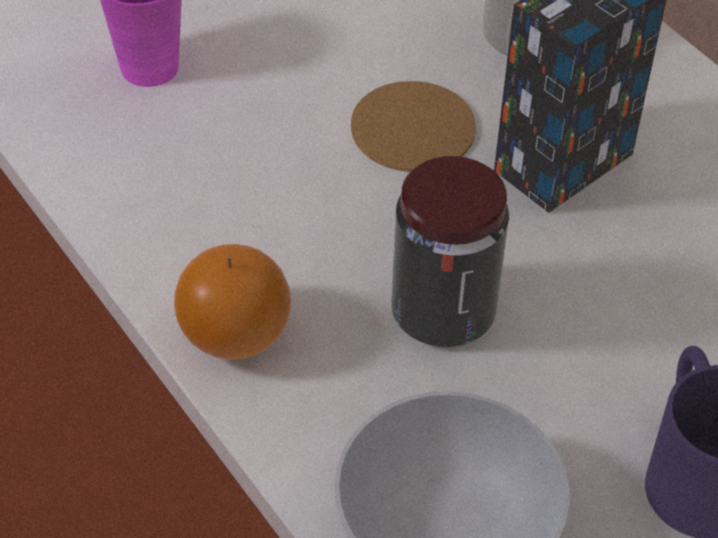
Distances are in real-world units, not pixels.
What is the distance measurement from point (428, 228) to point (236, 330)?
146mm

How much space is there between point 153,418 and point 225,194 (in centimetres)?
82.7

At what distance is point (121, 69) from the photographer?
122.8cm

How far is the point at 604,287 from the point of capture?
1.100 metres

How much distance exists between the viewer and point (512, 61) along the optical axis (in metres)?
1.082

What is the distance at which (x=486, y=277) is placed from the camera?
1011mm

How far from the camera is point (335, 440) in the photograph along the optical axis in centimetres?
101.1

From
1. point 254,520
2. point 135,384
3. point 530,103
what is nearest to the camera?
point 530,103

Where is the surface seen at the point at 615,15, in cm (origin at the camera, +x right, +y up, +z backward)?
(17.6, 17.4, -104.0)

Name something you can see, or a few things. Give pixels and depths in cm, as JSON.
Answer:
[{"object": "jar", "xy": [449, 250], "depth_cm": 98.1}, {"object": "mug", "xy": [678, 463], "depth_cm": 92.6}]

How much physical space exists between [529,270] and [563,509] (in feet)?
0.779

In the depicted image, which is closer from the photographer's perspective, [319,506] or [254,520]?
[319,506]

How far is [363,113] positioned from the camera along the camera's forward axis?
3.961 feet

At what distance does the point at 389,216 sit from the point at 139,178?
7.65 inches

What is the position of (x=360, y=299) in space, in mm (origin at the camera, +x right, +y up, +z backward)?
(1, -22, -1089)

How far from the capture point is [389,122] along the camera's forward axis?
3.941 feet

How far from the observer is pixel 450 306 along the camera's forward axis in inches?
40.19

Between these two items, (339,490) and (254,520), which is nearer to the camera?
(339,490)
